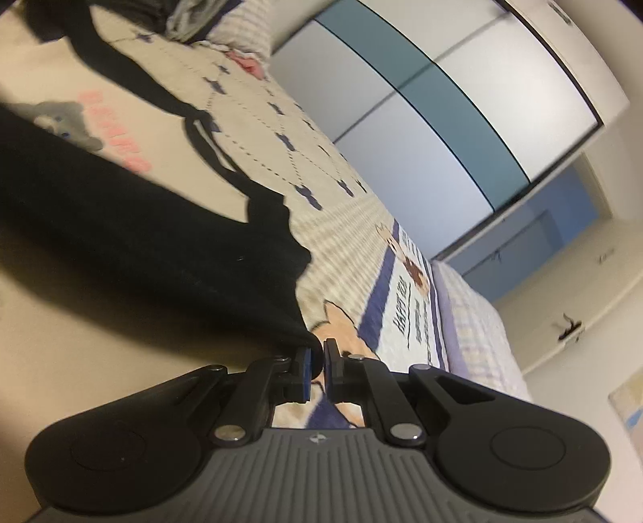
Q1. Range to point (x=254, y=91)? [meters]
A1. 0.719 meters

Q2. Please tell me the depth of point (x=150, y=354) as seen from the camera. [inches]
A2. 5.0 inches

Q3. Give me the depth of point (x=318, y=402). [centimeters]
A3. 19.8 centimeters

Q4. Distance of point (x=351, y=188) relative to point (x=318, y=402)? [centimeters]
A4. 69.0 centimeters

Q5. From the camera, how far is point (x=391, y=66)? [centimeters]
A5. 138.0 centimeters

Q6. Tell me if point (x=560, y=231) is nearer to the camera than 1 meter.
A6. No

